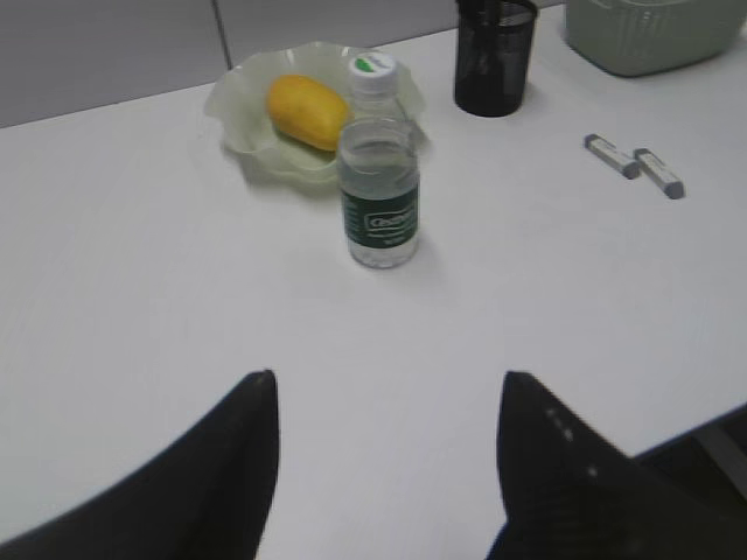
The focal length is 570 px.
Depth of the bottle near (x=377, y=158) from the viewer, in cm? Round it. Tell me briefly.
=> Relative to the camera, the bottle near (x=377, y=158) sits at a depth of 40 cm.
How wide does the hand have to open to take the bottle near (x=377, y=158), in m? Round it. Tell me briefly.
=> The width across the bottle near (x=377, y=158) works out to 0.06 m.
